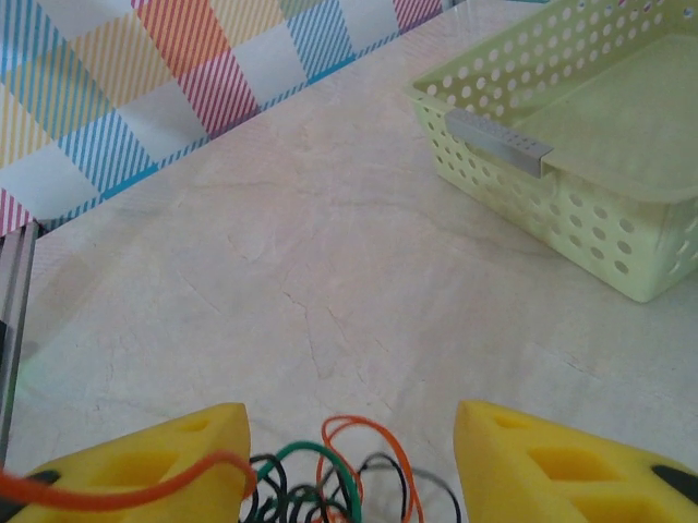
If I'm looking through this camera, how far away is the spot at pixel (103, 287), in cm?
41.1 centimeters
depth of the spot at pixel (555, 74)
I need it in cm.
36.7 centimeters
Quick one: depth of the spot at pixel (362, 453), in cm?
22.3 centimeters
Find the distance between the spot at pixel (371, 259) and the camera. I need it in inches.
12.6 inches
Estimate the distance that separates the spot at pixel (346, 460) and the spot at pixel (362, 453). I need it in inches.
0.4 inches
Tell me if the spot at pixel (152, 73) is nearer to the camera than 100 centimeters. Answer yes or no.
yes
